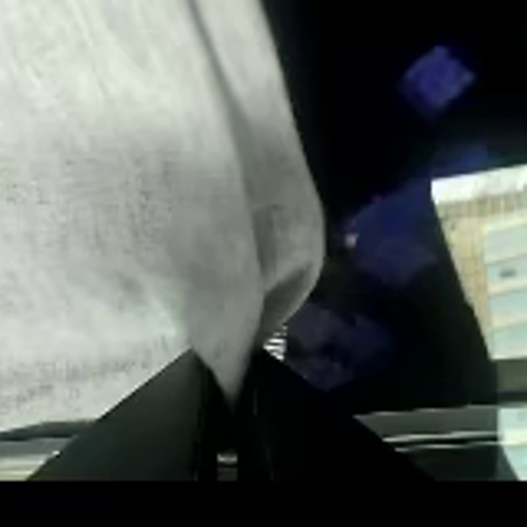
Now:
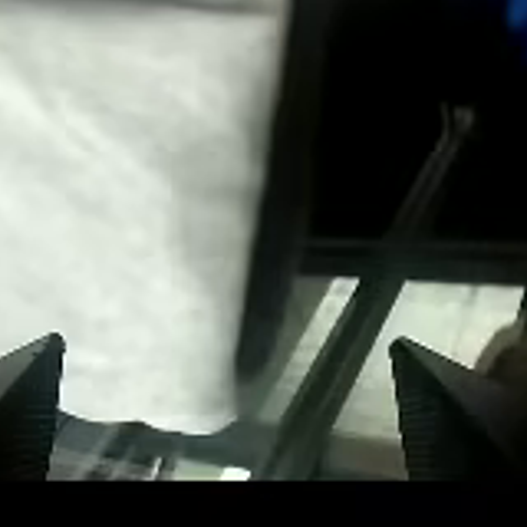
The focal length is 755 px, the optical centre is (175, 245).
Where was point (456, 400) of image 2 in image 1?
on the gripper
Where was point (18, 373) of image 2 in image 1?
on the gripper
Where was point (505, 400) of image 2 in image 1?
on the gripper
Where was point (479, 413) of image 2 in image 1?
on the gripper
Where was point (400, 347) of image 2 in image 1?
on the gripper
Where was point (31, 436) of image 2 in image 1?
on the gripper
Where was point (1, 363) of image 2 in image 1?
on the gripper
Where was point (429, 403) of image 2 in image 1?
on the gripper
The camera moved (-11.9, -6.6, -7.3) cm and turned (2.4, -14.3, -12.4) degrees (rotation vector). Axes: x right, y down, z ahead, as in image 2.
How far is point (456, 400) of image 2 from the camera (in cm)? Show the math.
Same point in image 1: it moves with the camera, so can't triangulate
Estimated depth ~ 12.9 cm
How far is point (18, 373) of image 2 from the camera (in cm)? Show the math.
Same point in image 1: it moves with the camera, so can't triangulate
Estimated depth ~ 14.0 cm
